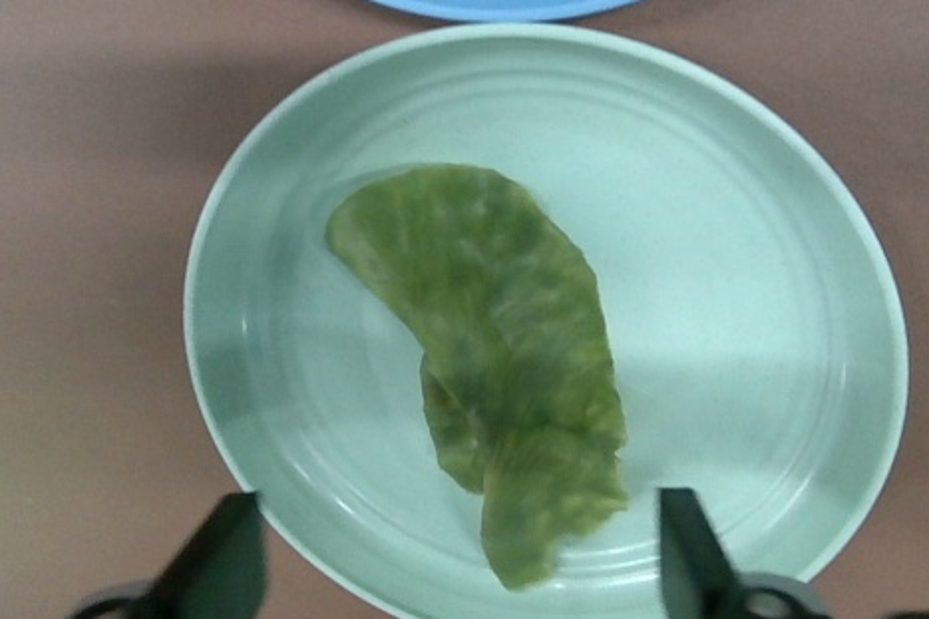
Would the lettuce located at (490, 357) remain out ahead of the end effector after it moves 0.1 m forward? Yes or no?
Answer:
No
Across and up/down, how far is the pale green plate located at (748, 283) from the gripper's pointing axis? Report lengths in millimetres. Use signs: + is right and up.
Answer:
[74, 40]
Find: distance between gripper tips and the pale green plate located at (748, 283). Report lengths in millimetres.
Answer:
96
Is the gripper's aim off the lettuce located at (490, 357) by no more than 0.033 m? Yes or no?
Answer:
Yes
